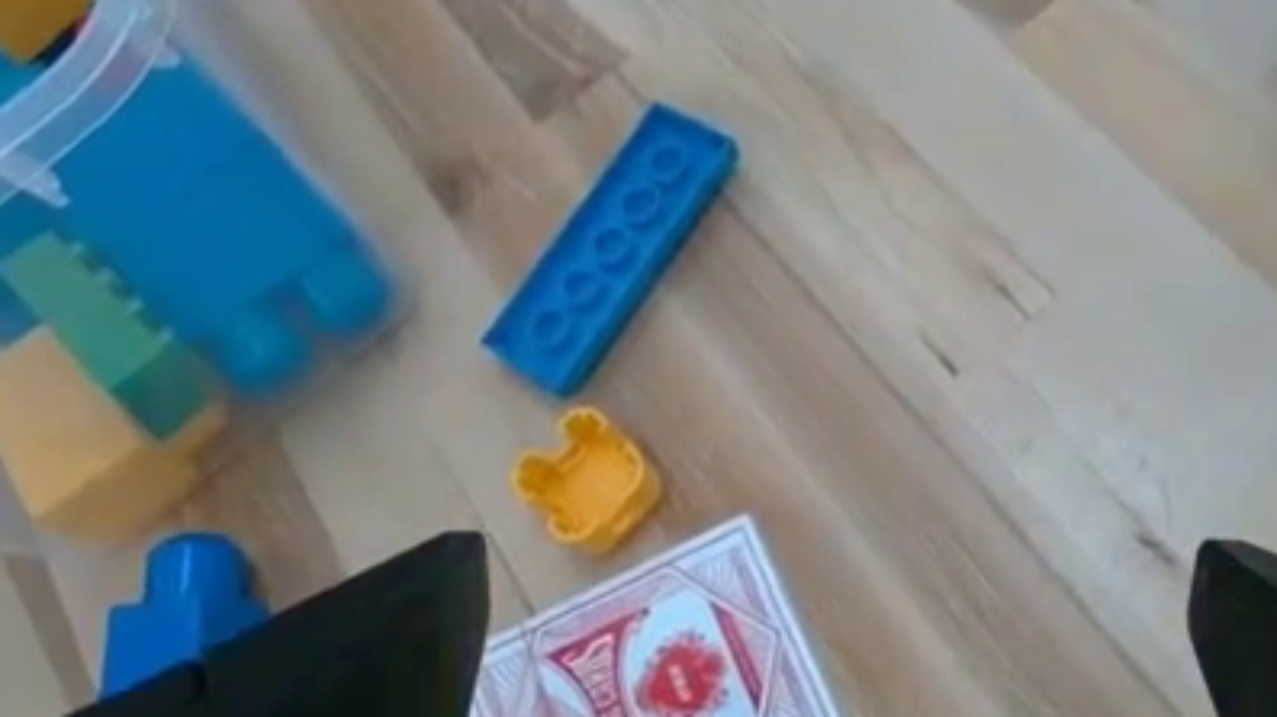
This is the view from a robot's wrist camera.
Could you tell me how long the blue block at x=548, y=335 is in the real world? Probably 9.8 cm.
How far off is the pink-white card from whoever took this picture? It's 26.9 cm away.
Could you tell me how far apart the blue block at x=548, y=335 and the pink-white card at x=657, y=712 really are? It comes to 11.9 cm.
